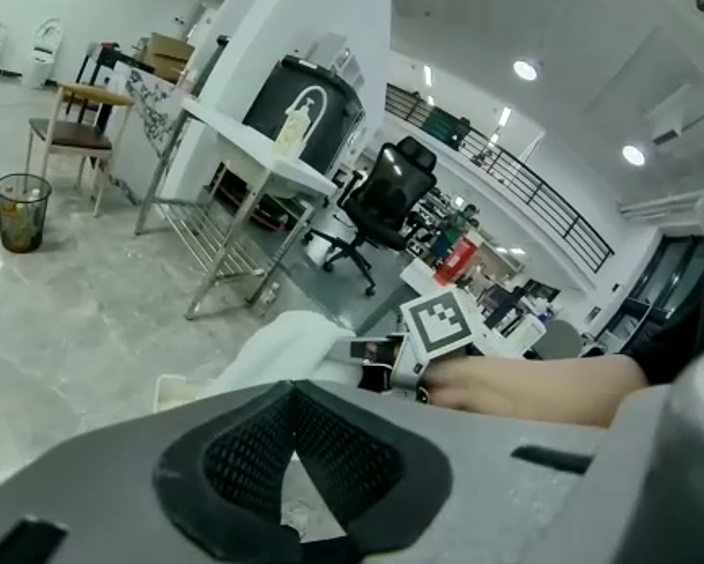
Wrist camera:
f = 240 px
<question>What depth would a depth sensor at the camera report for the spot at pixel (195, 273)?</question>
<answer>3.8 feet</answer>
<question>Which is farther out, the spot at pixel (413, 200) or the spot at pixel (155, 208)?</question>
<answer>The spot at pixel (413, 200)</answer>
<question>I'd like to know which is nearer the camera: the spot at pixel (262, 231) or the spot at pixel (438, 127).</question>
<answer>The spot at pixel (262, 231)</answer>
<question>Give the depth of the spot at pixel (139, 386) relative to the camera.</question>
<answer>1.9 feet</answer>
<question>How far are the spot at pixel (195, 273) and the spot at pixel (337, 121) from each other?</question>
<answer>4.1 feet</answer>
